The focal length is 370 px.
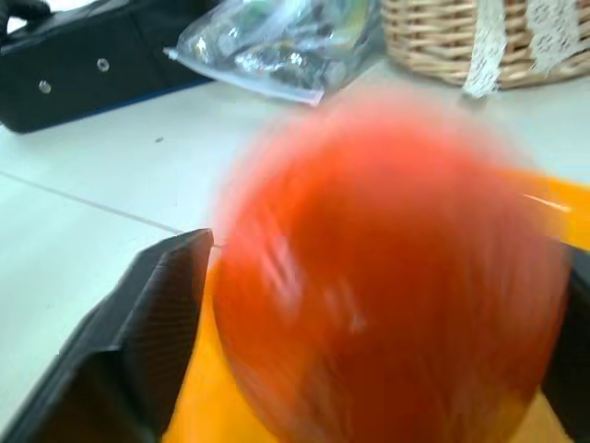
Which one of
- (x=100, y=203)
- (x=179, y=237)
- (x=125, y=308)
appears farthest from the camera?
(x=100, y=203)

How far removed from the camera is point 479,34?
0.708ft

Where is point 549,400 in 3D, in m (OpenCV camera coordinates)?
(0.052, 0.036, 0.073)

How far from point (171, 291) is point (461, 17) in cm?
23.5

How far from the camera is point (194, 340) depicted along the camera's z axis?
0.262ft

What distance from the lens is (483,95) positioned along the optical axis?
0.765 ft

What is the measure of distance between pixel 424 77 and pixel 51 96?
40.3 centimetres

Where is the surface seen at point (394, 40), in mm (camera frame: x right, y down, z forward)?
(77, -135, 268)

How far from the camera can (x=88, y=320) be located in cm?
6.2

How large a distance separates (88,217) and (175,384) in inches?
9.18

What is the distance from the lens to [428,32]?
23.9 cm

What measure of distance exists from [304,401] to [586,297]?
53 mm

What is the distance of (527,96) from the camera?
21.8cm

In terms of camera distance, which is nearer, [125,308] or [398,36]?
[125,308]

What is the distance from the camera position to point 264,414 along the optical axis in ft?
0.233

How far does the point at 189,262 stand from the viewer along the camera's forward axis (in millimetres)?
80

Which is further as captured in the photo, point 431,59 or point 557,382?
point 431,59

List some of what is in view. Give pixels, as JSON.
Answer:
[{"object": "fruit", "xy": [386, 277]}]
